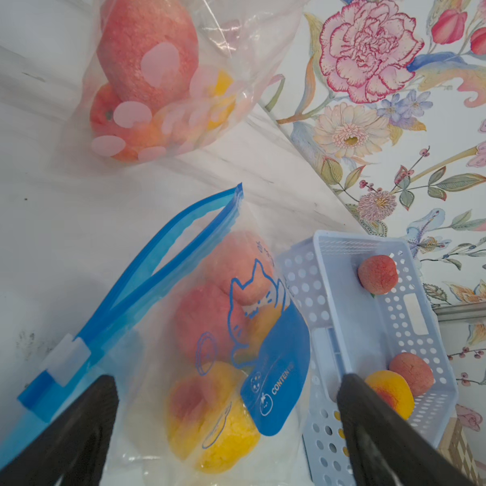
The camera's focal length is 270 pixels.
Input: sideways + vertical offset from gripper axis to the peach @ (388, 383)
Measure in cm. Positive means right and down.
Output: (21.7, 24.8)
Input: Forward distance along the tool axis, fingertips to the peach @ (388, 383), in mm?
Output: 185
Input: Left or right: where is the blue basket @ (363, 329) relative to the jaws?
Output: right
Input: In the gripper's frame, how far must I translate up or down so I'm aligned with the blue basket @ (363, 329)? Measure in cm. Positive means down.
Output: 25.0
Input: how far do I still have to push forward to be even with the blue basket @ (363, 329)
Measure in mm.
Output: 281
